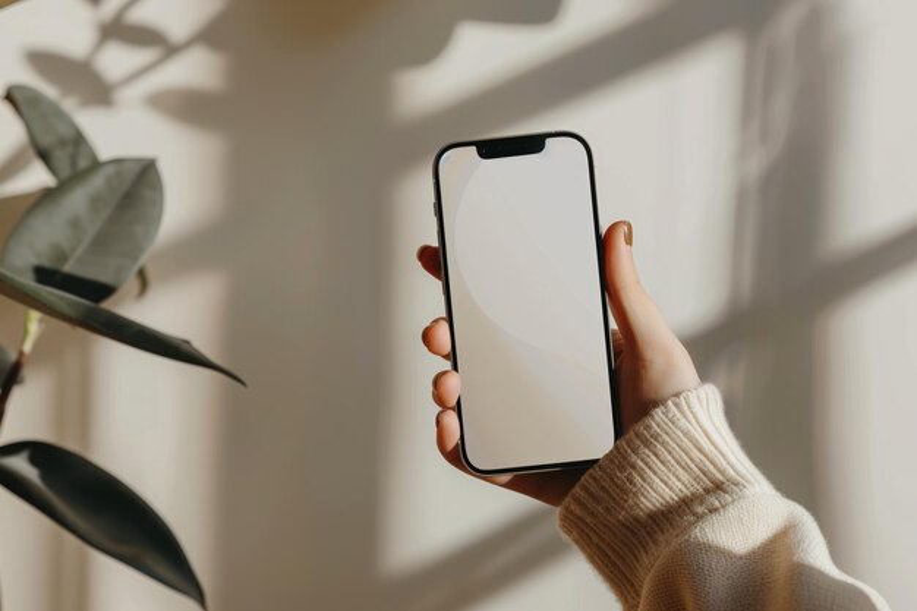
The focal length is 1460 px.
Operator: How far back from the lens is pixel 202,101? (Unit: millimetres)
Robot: 741 millimetres
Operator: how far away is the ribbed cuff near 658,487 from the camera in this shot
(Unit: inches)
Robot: 24.9 inches
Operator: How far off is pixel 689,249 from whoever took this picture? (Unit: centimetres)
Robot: 76.6 centimetres
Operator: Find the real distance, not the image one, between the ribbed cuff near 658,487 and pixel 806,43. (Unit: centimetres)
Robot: 26.5 centimetres
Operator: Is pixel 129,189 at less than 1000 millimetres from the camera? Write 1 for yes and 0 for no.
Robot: 1
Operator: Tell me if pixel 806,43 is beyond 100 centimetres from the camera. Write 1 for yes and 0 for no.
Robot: 0
